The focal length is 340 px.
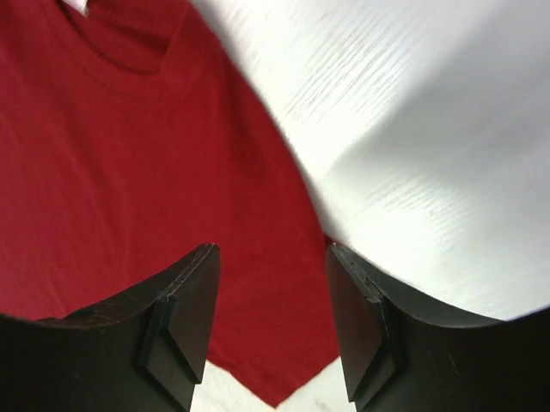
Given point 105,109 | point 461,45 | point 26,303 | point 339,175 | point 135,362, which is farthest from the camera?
point 26,303

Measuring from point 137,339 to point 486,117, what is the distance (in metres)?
0.174

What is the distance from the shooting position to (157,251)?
305 millimetres

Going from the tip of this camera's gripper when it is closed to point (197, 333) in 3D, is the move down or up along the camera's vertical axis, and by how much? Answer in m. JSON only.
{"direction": "down", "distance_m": 0.023}

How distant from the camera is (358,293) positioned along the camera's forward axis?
0.096 metres

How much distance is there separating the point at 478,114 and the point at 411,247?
0.268 feet

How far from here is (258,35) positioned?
194mm

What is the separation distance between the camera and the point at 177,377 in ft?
0.292

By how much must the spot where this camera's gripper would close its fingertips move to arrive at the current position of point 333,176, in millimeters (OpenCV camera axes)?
(39, -36, 57)

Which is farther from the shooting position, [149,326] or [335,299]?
[335,299]

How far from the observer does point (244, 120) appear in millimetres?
215

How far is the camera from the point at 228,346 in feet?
1.029

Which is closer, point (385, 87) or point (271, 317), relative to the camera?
point (385, 87)

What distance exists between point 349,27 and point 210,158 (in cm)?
12.2

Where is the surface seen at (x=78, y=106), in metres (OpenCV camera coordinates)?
(-0.162, -0.082, 0.279)

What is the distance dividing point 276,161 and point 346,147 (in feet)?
0.152

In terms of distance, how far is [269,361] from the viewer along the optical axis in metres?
0.297

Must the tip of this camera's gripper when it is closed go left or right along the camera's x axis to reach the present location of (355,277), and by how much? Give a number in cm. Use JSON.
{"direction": "right", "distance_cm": 2.7}

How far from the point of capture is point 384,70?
172 mm

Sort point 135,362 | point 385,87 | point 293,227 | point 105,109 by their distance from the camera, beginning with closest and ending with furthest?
point 135,362, point 385,87, point 293,227, point 105,109

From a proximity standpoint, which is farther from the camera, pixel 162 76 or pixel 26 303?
pixel 26 303

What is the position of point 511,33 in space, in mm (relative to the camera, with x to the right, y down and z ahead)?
(104, -75, 145)

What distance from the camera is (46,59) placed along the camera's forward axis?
0.275m

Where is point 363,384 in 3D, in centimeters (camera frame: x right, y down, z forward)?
(2.5, 4.9, 9.2)

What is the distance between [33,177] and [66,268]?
0.110m

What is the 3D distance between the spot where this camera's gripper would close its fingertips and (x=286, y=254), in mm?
95

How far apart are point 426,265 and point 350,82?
0.116 meters
